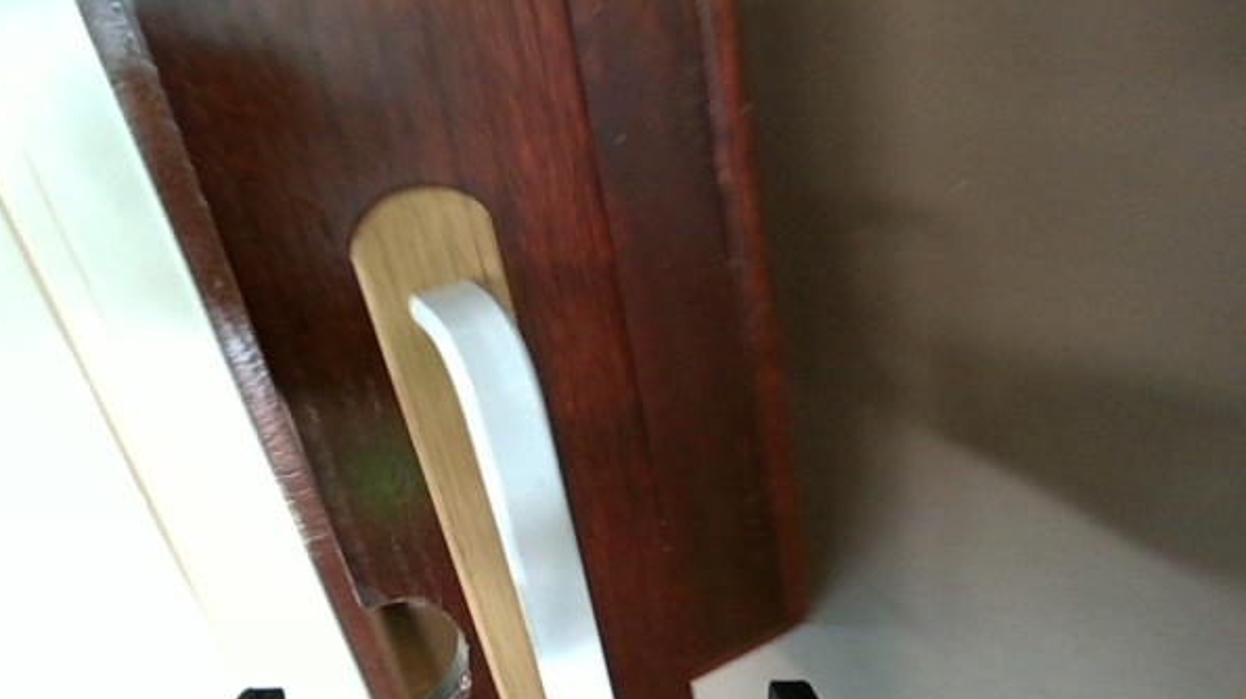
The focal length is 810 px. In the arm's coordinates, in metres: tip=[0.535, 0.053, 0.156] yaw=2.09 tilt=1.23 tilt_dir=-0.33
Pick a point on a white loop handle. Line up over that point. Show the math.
White loop handle: pixel (530, 561)
Where the gripper would land: (1087, 394)
Offset right in the picture: about -0.013 m
Offset up in the picture: about 0.010 m, after correcting for the viewing angle (in raw pixels, the point is below the landing spot)
Picture right, in the arm's axes = (cos(yaw), sin(yaw)) = (cos(2.09), sin(2.09)) = (-0.496, 0.868)
Picture up, in the arm's axes = (-sin(yaw), cos(yaw)) = (-0.868, -0.496)
Move = offset right * picture right + offset up * picture up = -0.013 * (-0.496, 0.868) + 0.010 * (-0.868, -0.496) = (-0.002, -0.016) m
Goal = tip + move = (0.535, 0.053) + (-0.002, -0.016) = (0.533, 0.037) m
Length of the move = sqrt((-0.002)^2 + (-0.016)^2) = 0.016 m
Lined up already (within 0.02 m)? 0.016 < 0.02, so yes
